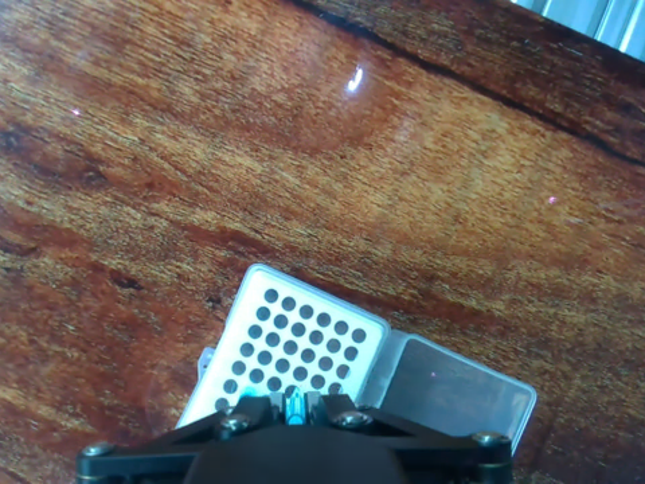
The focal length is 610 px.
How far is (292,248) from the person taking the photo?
0.390 m

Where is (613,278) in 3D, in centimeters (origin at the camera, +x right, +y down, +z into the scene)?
(19.0, 2.4, 40.4)

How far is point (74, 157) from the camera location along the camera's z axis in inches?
15.09

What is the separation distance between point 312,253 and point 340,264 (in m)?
0.020

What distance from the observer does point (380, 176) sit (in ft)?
1.303

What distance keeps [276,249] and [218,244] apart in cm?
3.7

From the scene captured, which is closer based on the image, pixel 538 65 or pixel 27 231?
pixel 27 231

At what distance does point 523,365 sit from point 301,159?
19.5 cm

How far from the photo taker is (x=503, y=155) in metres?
0.404

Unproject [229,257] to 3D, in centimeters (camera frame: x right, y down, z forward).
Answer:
(-6.0, 1.0, 38.7)

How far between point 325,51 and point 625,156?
0.210 meters

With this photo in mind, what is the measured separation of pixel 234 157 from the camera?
391 millimetres

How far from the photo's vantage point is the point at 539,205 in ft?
1.324

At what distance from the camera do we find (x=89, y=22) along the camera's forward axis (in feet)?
1.277

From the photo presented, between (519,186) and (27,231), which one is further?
(519,186)

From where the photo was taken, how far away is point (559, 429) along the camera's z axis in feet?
1.298

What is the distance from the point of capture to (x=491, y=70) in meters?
0.407

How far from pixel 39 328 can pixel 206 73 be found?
0.193 metres

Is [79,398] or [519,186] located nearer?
[79,398]

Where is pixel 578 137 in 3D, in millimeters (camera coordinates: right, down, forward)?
(169, -69, 408)

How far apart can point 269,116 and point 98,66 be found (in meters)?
0.114
